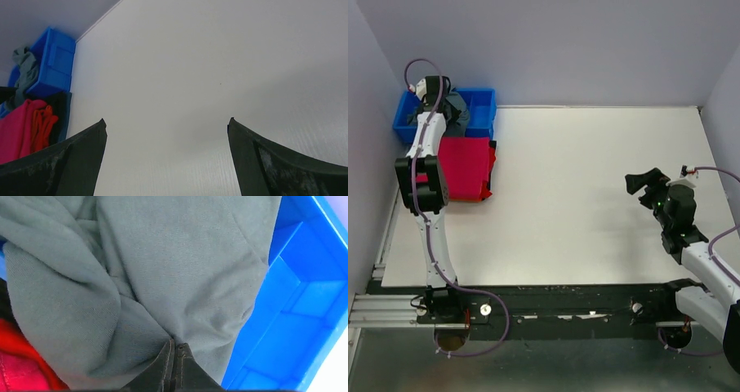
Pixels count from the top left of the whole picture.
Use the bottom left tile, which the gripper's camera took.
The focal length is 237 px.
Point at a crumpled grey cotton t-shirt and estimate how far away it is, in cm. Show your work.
Pixel: (158, 260)
Edges: (8, 279), (263, 279)
Size in pixels = 263 - 8 = 255 px
True size ~ 15.6 cm
Depth = focal length * true size / size in pixels = 237 * 15.6 / 255 = 14.5 cm
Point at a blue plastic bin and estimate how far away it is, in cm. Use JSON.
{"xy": [309, 308], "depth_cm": 25.6}
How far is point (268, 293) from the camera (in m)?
0.276
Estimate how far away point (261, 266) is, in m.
0.172
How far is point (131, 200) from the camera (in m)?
0.142
